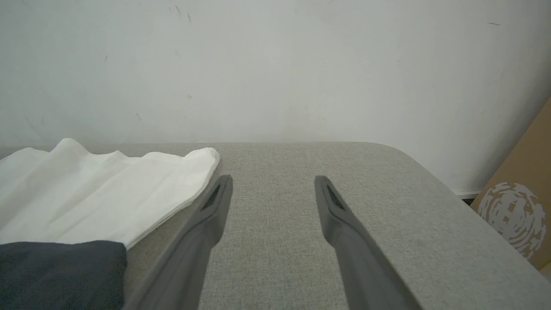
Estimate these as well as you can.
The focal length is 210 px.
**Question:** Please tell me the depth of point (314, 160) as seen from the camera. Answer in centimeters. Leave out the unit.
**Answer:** 33.1

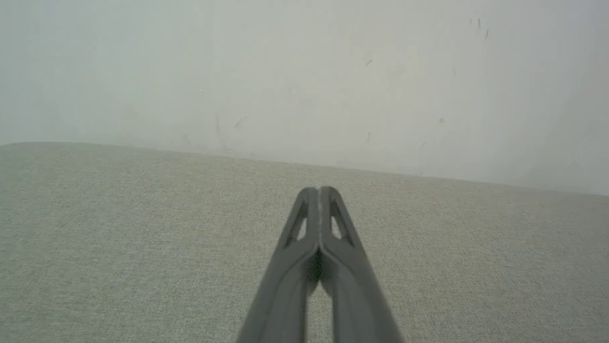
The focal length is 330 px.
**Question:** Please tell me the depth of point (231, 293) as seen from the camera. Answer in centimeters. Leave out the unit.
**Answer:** 24.4

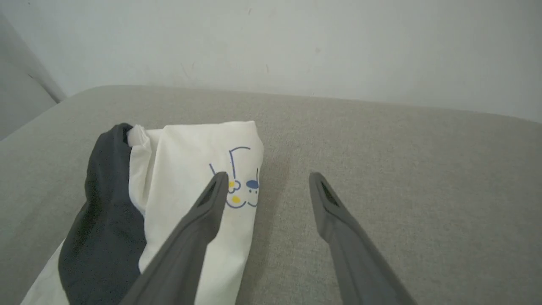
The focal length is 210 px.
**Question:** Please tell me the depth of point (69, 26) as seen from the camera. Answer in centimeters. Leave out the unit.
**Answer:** 63.8

